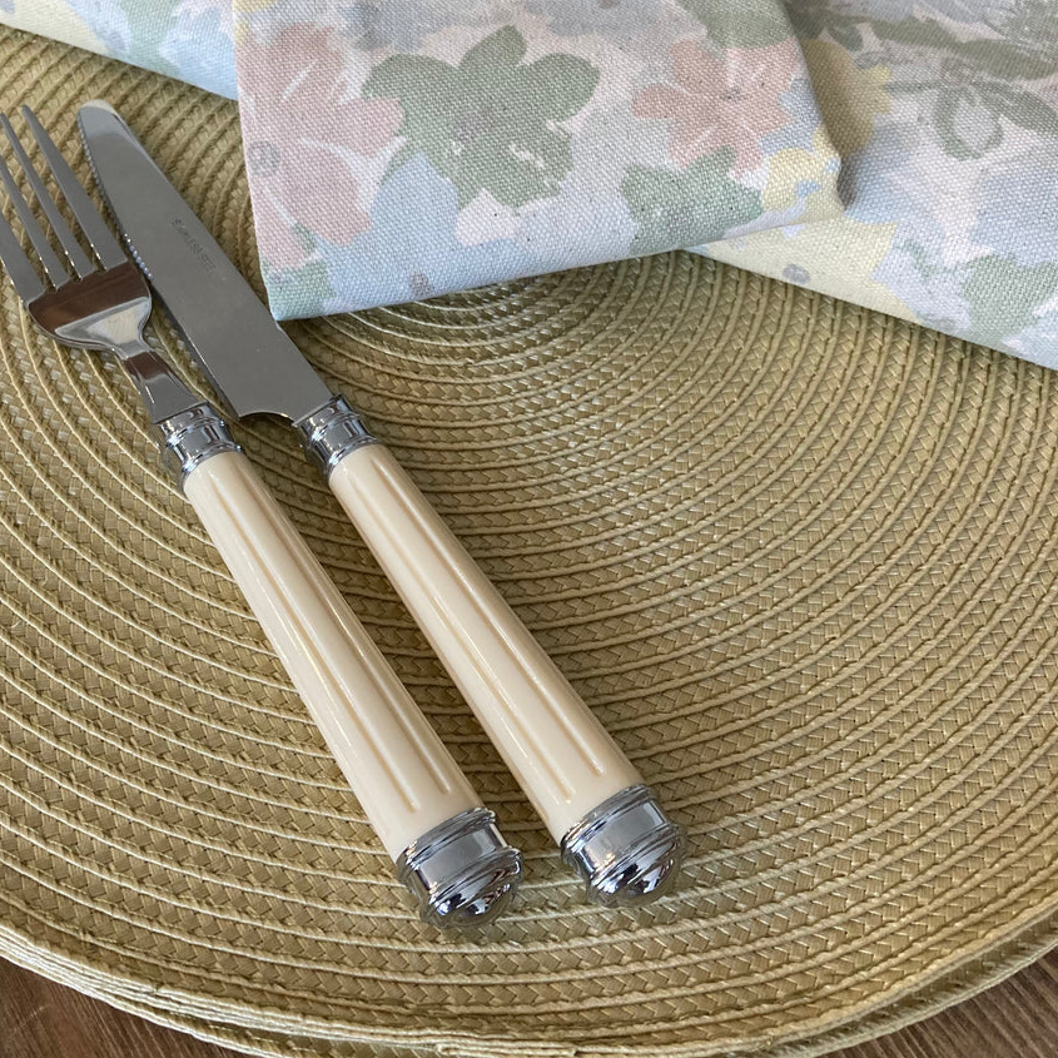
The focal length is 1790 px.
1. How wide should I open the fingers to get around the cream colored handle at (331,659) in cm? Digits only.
1.7
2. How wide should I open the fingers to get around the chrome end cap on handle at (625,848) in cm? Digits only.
2.0
